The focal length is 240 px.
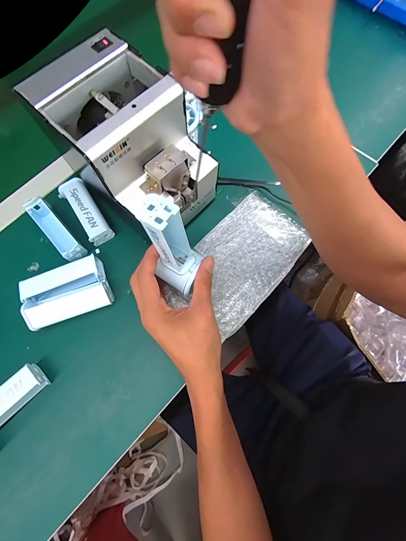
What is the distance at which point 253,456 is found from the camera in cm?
41.6

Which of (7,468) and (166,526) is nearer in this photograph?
(7,468)

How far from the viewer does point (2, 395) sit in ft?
0.896

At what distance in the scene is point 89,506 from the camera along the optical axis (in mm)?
829

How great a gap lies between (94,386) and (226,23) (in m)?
0.351

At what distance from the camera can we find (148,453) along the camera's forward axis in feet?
2.936

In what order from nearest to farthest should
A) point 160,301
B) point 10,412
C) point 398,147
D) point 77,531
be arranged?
point 160,301
point 10,412
point 398,147
point 77,531

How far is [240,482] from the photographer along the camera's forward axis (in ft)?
0.887

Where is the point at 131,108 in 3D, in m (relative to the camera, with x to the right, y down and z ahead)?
(-0.070, -0.158, 0.237)

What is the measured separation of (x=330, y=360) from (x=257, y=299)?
0.235 metres

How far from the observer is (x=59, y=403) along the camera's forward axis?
11.68 inches

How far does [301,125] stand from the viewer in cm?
14.8

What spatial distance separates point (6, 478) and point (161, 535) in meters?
0.880

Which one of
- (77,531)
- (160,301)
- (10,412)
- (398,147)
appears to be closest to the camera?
(160,301)

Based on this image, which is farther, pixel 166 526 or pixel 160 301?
pixel 166 526

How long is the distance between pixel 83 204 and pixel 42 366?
0.222m

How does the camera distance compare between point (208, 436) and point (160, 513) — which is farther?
point (160, 513)

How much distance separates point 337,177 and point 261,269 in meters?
0.170

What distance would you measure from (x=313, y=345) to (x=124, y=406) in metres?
0.356

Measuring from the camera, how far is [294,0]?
96mm

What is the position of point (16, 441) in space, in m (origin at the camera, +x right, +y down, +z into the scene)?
(-0.219, 0.201, 0.284)

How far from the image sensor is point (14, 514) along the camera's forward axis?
0.905 feet

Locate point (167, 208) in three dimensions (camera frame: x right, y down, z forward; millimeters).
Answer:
(-29, -51, 200)
